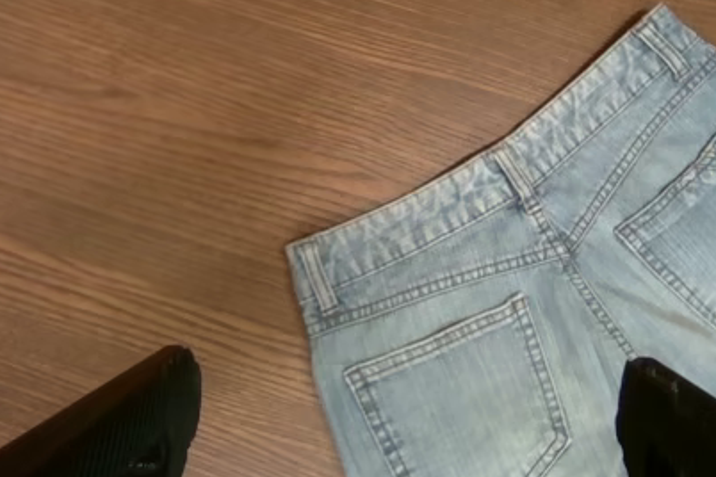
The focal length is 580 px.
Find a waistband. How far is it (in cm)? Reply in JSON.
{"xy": [349, 251], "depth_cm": 40.7}
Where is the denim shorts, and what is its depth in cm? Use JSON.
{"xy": [667, 228], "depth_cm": 43.1}
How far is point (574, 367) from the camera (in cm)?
41.1
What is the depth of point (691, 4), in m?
0.46
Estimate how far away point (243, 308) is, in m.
0.40
